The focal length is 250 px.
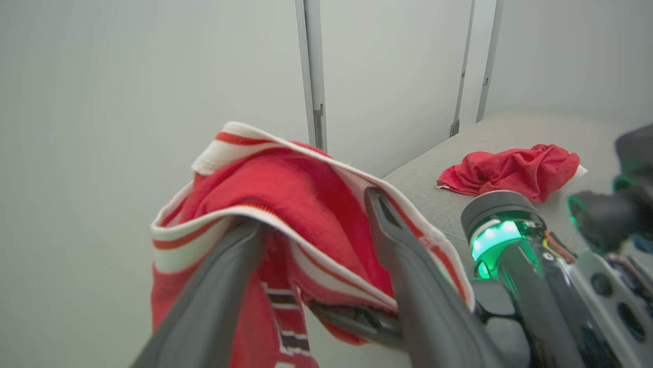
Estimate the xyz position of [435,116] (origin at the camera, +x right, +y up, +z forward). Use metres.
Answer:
(0.582, 0.316, 1.313)

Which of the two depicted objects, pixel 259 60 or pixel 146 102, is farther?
pixel 259 60

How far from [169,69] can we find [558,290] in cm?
55.6

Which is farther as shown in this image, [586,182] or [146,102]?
[586,182]

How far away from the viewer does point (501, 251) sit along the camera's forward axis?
12.6cm

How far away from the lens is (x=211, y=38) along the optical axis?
0.47 metres

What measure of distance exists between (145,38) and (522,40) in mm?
1559

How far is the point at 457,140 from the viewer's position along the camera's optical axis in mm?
788

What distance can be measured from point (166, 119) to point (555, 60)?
155.9 centimetres

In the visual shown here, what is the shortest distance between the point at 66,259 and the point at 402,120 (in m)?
1.09

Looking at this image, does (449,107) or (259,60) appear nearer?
(259,60)

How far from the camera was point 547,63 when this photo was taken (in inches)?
44.59

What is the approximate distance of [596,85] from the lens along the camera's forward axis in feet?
3.29

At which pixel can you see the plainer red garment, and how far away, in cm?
(510, 171), 43.0 cm

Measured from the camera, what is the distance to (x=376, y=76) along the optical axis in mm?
868

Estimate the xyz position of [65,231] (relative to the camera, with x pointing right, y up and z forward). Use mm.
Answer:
(-426, -90, 391)

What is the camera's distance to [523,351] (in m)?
0.09

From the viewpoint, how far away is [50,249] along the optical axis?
1.252 feet
